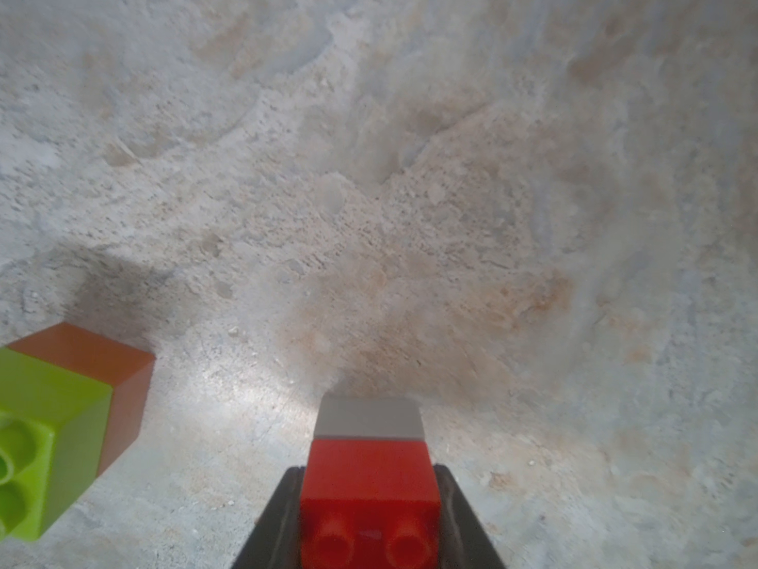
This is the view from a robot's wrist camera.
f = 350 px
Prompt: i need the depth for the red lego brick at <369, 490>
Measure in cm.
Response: 7.5

